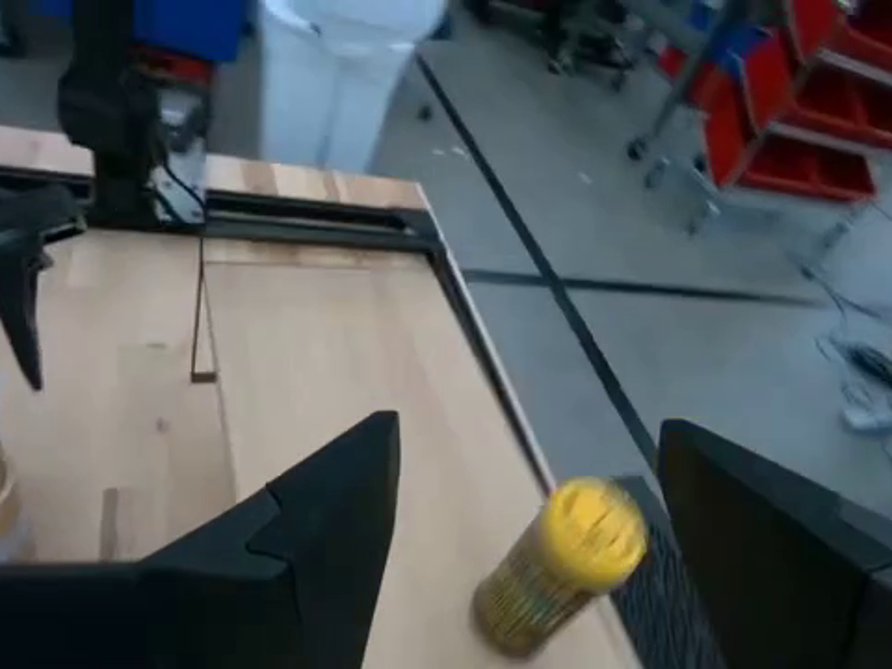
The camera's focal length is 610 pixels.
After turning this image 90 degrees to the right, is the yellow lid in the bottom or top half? bottom
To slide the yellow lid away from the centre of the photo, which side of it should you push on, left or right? left
